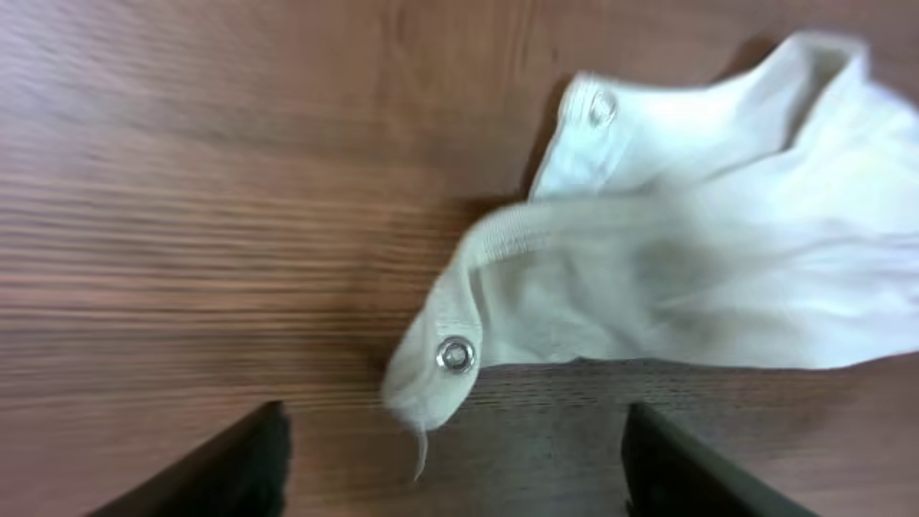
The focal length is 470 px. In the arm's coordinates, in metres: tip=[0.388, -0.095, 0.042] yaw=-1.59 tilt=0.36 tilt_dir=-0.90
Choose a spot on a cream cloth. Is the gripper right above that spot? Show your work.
Cream cloth: pixel (707, 244)
Going straight down, the gripper lands at: (421, 353)
Gap right in the picture ≈ 0.110 m
Gap up in the picture ≈ 0.023 m
Picture right, in the arm's axes = (cos(yaw), sin(yaw)) = (cos(-1.59), sin(-1.59)) = (-0.019, -1.000)
Picture up, in the arm's axes = (-sin(yaw), cos(yaw)) = (1.000, -0.019)
Move = gap right × picture right + gap up × picture up = 0.110 × (-0.019, -1.000) + 0.023 × (1.000, -0.019) = (0.021, -0.110) m
New position = tip + move = (0.388, -0.095) + (0.021, -0.110) = (0.409, -0.205) m
Distance to move = √(0.021² + (-0.110)²) = 0.112 m
Lined up (within 0.02 m)? 0.112 ≥ 0.02, so no
